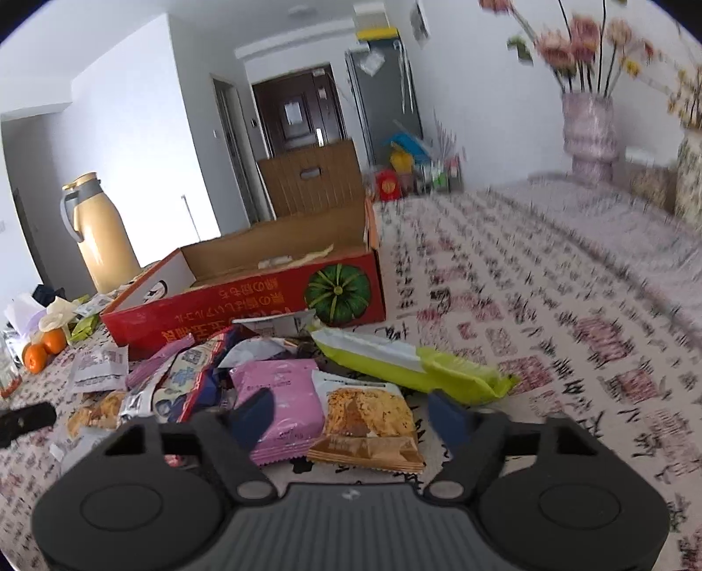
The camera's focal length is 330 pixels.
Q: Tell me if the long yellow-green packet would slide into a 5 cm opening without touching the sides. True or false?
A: true
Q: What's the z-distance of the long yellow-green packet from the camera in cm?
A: roughly 18.5 cm
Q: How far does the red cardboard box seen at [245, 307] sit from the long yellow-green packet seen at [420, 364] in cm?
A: roughly 17.5 cm
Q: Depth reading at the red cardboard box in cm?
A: roughly 28.8 cm
